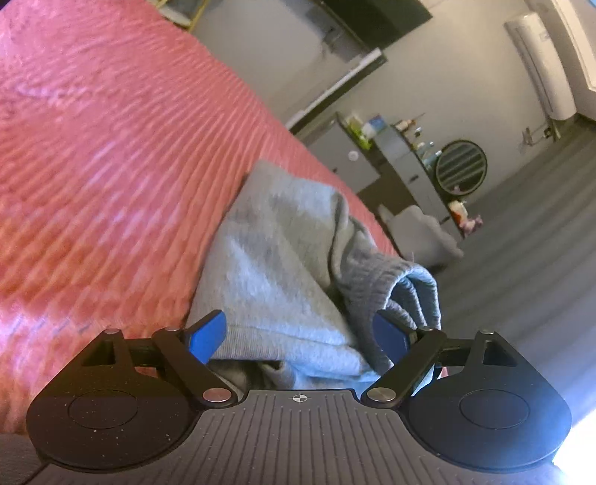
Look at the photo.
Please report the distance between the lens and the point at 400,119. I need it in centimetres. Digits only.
165.2
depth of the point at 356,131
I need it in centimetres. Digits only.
157.0
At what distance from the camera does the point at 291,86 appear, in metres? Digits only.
1.645
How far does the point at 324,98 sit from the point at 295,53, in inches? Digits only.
17.3
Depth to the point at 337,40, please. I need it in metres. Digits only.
1.449
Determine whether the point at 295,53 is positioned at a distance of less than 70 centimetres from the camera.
No
